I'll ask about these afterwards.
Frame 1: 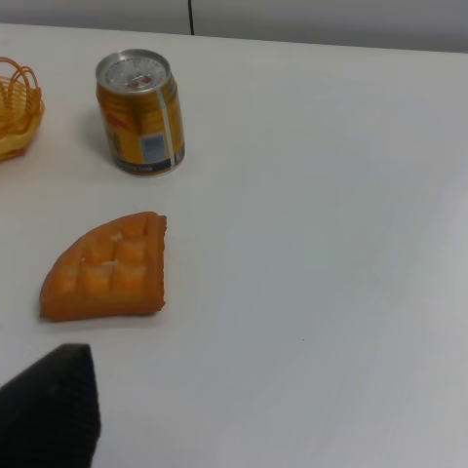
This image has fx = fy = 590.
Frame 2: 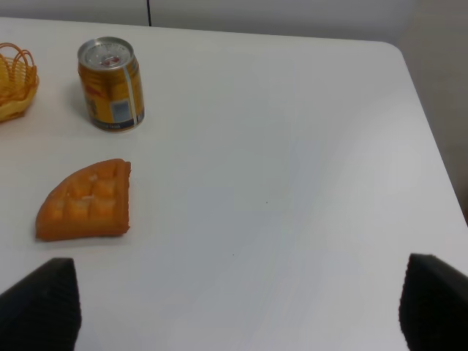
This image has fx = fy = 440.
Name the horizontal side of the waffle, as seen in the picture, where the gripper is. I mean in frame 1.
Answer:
Right.
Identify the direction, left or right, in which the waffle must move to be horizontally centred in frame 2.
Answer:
Right.
